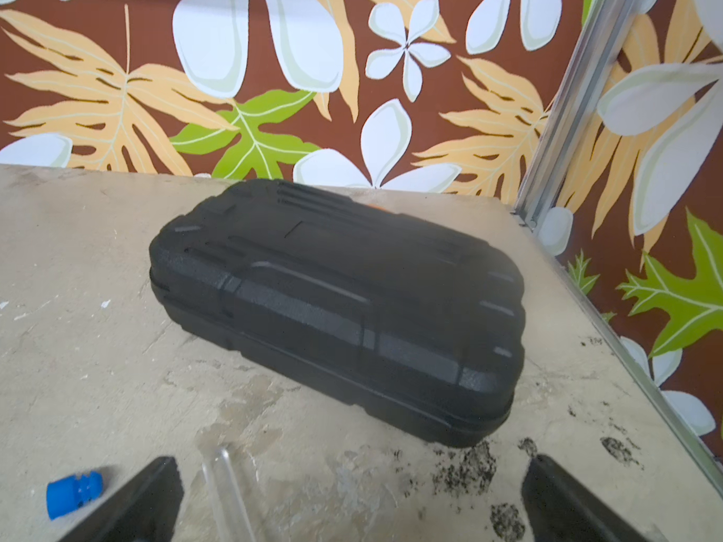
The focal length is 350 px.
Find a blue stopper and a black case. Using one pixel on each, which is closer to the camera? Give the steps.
Blue stopper: at (76, 490), depth ≈ 17.1 cm
Black case: at (368, 301), depth ≈ 20.4 cm
Comparison: 17.1 < 20.4
Closer: blue stopper
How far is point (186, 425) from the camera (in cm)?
21.1
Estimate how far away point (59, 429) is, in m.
0.203
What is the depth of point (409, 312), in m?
0.201
